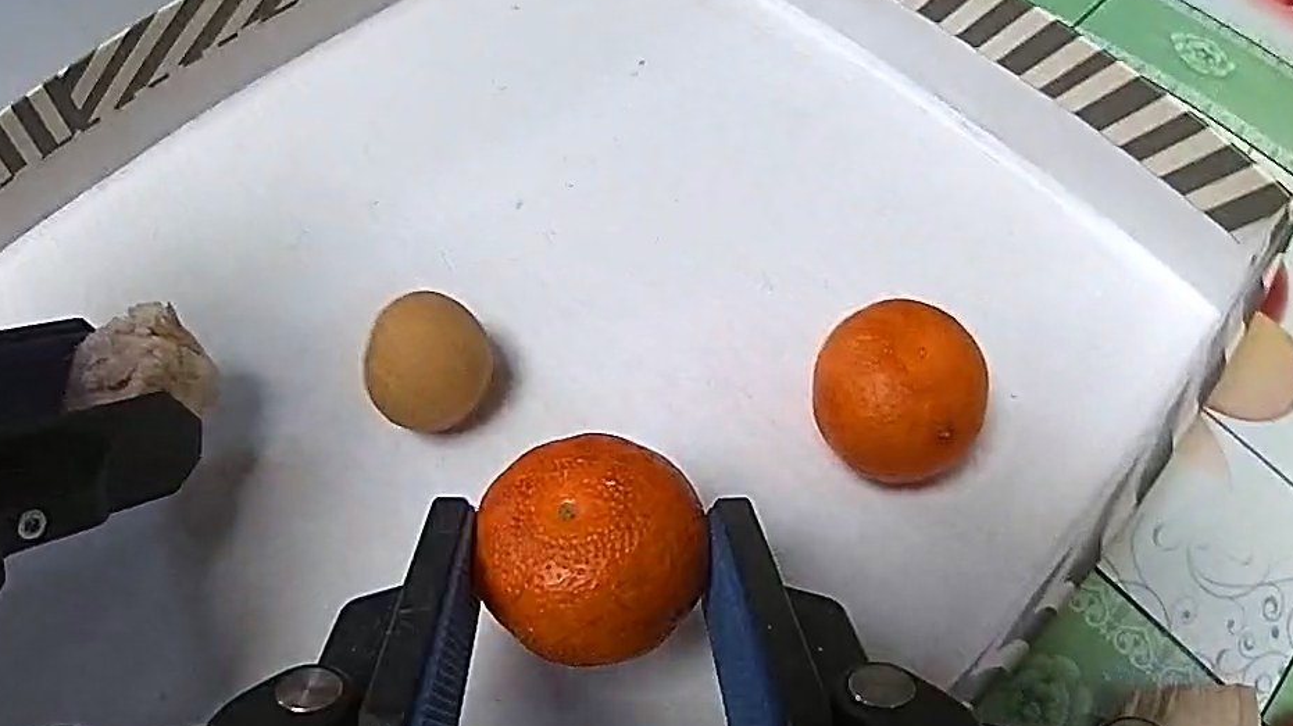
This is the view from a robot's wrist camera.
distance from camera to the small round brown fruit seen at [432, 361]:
0.146 m.
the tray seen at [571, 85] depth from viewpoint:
0.213 m.
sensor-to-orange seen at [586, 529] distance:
0.111 m.
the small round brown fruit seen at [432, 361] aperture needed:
0.023 m.
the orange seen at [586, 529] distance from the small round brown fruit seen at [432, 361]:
0.049 m.
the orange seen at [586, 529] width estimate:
0.032 m.
